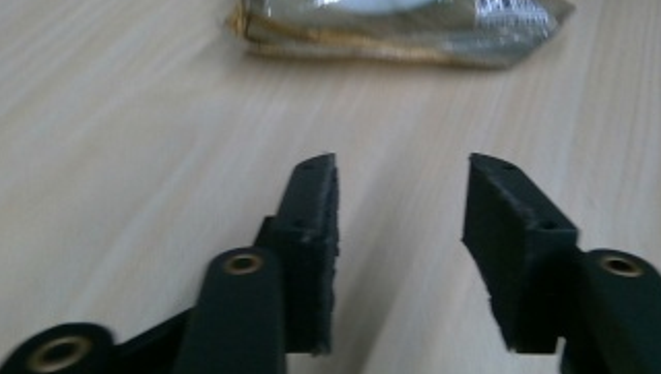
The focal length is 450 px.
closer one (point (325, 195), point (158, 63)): point (325, 195)
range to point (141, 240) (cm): 14.1
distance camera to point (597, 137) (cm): 17.1
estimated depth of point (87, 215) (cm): 14.3
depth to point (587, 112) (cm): 17.6
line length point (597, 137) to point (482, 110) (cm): 4.8
